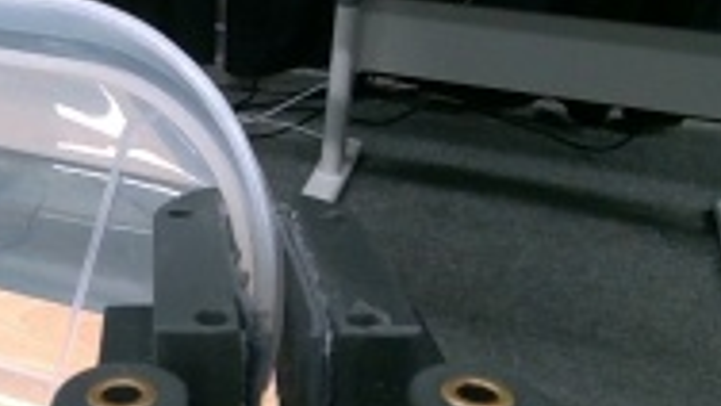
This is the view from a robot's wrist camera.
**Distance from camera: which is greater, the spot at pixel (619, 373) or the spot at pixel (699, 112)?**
The spot at pixel (699, 112).

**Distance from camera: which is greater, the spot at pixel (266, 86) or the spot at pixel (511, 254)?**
The spot at pixel (266, 86).

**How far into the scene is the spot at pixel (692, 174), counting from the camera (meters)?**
About 1.89 meters.

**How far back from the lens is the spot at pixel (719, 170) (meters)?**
About 1.92 meters.

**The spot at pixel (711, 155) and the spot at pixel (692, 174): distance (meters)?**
About 0.11 meters.

